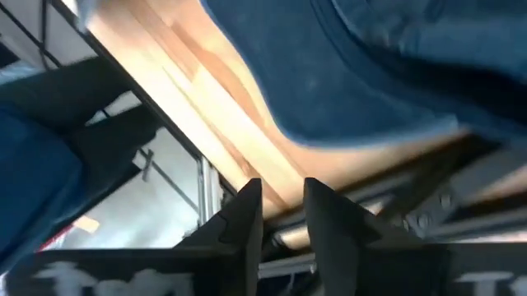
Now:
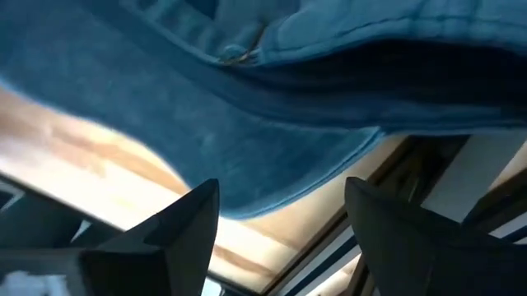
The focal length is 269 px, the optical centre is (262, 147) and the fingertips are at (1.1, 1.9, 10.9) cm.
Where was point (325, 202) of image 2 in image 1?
[360, 164]
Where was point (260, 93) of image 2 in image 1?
[377, 68]
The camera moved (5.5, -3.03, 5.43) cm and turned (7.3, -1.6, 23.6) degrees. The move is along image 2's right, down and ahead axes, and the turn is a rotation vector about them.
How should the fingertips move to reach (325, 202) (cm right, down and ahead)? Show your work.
Same point in image 1: (360, 164)
Lens distortion: small
Corrected for the turn = (360, 164) rotated by (-7.3, 1.6, -23.6) degrees = (375, 155)
Parallax in x = 375 − 325 = 50 px
Pixels from centre = 375 − 262 = 113 px
Depth = (focal length × move right − pixels from centre × move ahead) ÷ parallax = (269 × 5.5 − 113 × 5.43) ÷ 50 = (1479.5 − 613.59) ÷ 50 = 865.91 ÷ 50 = 17.3 cm
Right of the camera = (x − centre x) × depth ÷ focal length = (325 − 262) × 17.3 ÷ 269 = 4.1 cm
Down from the camera = (y − centre y) × depth ÷ focal length = (202 − 147) × 17.3 ÷ 269 = 3.5 cm
From the fingertips = (right, down, depth) − fingertips = (4.1, 3.5, 17.3) − (1.1, 1.9, 10.9) = (3.0, 1.6, 6.4) cm
Would closing now pinch that exact spot? no
